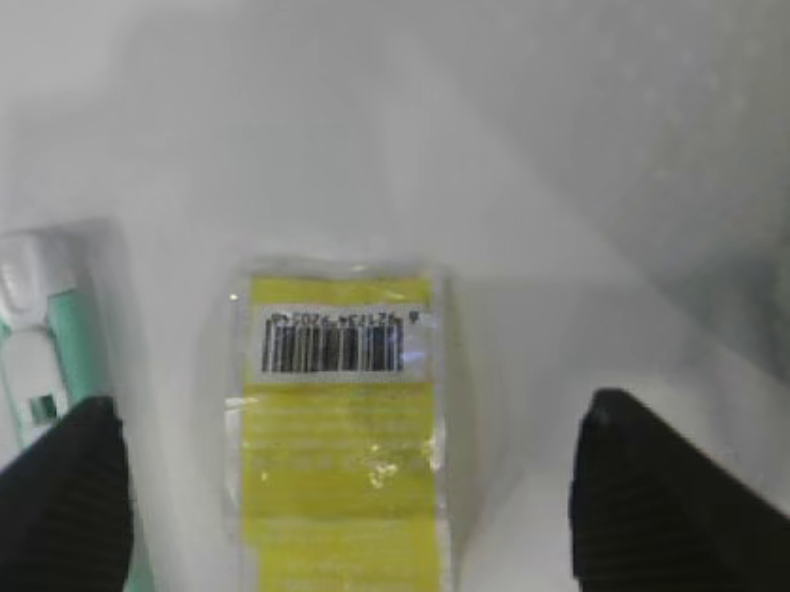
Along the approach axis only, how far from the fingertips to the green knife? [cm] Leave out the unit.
4.0
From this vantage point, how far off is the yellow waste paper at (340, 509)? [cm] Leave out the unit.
15.7
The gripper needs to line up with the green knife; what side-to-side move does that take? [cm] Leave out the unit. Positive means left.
5.0
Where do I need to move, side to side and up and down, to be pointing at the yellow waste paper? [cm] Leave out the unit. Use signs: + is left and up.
(0.0, -3.5)
